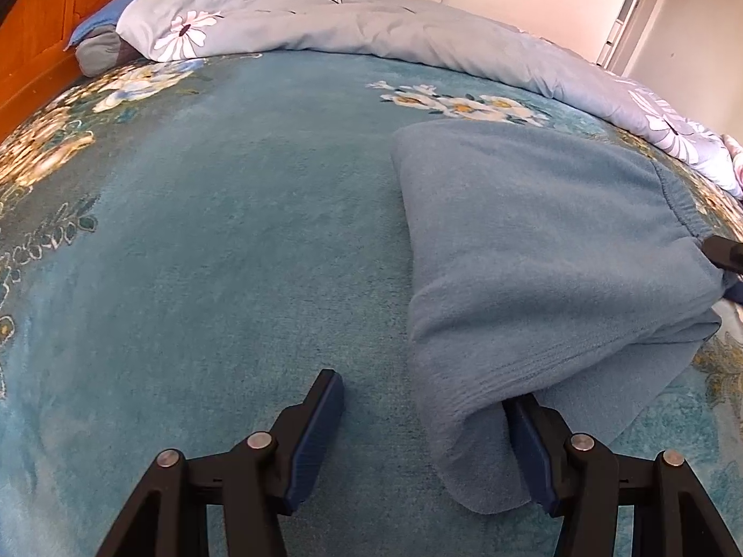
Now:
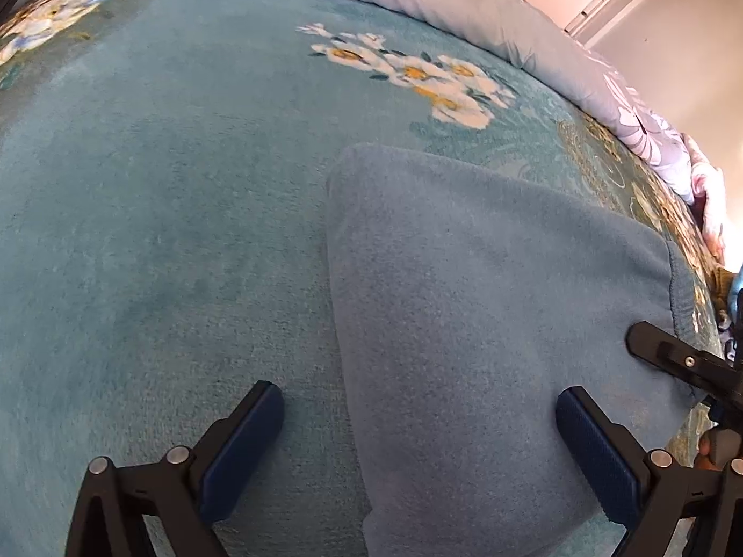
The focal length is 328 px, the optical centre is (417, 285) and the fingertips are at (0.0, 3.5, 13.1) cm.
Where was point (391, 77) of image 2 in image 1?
[445, 112]
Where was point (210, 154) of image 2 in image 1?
[323, 155]
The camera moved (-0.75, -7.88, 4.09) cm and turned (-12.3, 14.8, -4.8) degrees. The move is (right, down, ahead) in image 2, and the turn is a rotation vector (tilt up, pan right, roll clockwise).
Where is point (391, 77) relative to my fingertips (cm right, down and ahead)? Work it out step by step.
Match in image 1: (445, 112)
Lens distortion: too large to triangulate
Estimated depth ≈ 22.8 cm
Right of the camera ≈ -2.1 cm
Down from the camera ≈ -17.0 cm
From the fingertips = (right, down, depth) − fingertips = (-2.1, -17.0, 22.8) − (0.0, 3.5, 13.1) = (-2.1, -20.5, 9.7) cm
Between the fingers? no
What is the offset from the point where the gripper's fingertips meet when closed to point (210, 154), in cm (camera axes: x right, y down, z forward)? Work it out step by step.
Match in image 1: (323, 155)
Lens distortion: significant, but it mostly cancels in the depth
Without the rotation = (323, 155) rotated by (12.3, -14.8, 4.8) degrees = (219, 26)
Disparity in y = 26 − 154 = -128 px
Pixels from centre = 26 − 285 = -259 px
Depth = (focal length × move down − pixels from centre × move ahead) ÷ disparity = (328 × (-7.88) − (-259) × 4.09) ÷ (-128) = (-2584.64 − (-1059.31)) ÷ (-128) = -1525.33 ÷ (-128) = 11.9 cm
Right of the camera ≈ -9.4 cm
Down from the camera ≈ -5.9 cm
From the fingertips = (right, down, depth) − fingertips = (-9.4, -5.9, 11.9) − (0.0, 3.5, 13.1) = (-9.4, -9.4, -1.2) cm
Between the fingers? no
